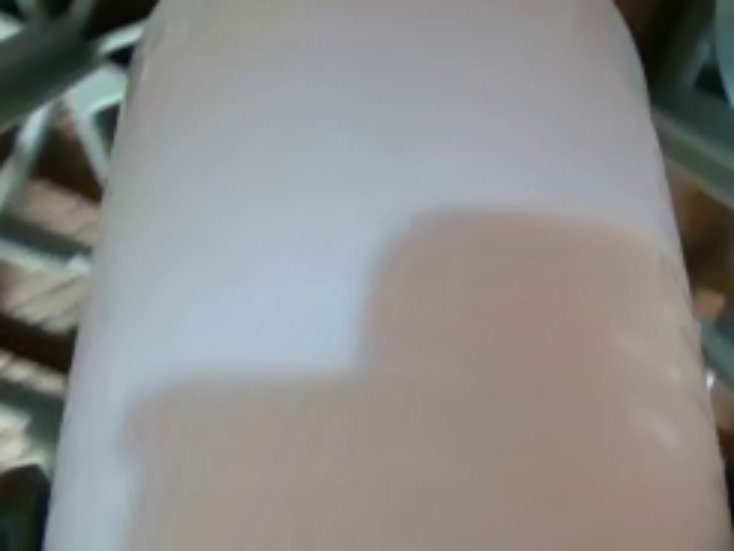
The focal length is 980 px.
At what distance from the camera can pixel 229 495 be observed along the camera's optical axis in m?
0.077

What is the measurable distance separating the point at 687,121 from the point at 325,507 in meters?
0.118

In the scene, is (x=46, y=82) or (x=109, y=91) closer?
(x=46, y=82)

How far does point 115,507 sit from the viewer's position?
0.081 m

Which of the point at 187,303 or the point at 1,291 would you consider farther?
the point at 1,291

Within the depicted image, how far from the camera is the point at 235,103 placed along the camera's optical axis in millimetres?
95

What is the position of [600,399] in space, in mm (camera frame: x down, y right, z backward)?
(10, 20, -83)

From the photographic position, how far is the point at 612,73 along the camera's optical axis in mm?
106

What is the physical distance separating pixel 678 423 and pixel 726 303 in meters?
0.137

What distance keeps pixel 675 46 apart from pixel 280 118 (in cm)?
13.1

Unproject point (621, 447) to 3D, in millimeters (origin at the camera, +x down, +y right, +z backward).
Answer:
(14, 21, -82)

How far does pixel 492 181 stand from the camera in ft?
0.291

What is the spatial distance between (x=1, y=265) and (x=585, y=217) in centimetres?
15.3

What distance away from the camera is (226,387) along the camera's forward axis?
3.19 inches

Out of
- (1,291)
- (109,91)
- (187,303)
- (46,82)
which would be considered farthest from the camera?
(1,291)

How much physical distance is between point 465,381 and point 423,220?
15mm

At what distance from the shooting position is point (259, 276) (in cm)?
8.5

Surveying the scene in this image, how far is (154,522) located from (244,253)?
23 millimetres

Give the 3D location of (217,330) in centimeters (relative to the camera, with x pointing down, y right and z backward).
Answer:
(0.4, -1.3, -8.4)

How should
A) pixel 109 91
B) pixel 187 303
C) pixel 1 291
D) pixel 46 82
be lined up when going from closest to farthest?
1. pixel 187 303
2. pixel 46 82
3. pixel 109 91
4. pixel 1 291

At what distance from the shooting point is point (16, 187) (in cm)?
19.1

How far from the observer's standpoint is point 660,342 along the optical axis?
0.090 meters
